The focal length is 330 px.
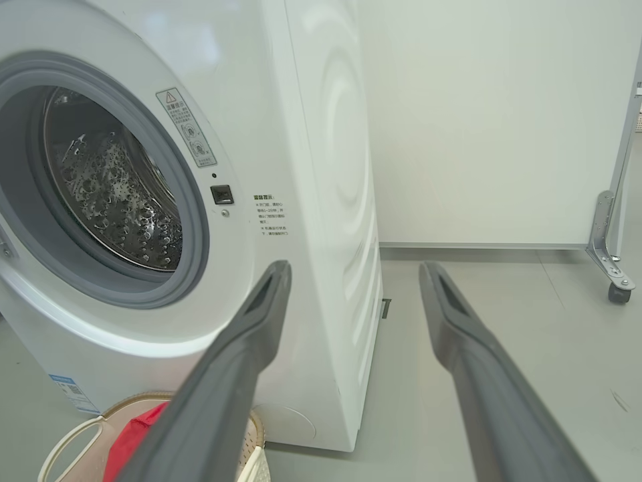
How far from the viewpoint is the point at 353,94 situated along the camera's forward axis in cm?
56.3

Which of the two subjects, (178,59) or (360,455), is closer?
(178,59)

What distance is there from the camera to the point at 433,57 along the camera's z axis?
767 mm

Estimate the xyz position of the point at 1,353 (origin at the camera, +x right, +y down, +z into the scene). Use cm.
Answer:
(-93.4, 32.6, 94.0)

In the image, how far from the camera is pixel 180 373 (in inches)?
19.49

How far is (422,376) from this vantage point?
25.45 inches

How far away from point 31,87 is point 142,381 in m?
0.44

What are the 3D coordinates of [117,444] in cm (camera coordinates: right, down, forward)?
(-27.2, 26.9, 42.0)

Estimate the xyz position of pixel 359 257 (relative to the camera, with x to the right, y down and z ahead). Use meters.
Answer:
(0.066, 0.028, 0.580)

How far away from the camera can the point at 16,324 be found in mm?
554

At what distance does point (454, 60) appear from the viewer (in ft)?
2.48

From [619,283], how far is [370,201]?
24.72 inches

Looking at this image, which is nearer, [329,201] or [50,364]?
[329,201]

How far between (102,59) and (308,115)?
0.20 m

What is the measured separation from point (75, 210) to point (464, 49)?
2.740 feet

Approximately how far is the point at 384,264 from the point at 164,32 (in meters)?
0.88

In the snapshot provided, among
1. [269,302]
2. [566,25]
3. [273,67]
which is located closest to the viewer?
[269,302]

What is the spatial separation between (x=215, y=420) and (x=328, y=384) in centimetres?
40.9

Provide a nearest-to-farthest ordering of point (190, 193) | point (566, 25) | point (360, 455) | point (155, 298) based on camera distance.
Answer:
point (190, 193), point (155, 298), point (360, 455), point (566, 25)

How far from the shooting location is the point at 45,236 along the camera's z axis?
488 millimetres

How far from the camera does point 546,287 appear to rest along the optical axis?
82.4 cm

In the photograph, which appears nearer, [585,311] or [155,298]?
[155,298]

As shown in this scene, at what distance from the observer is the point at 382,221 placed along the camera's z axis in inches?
38.59
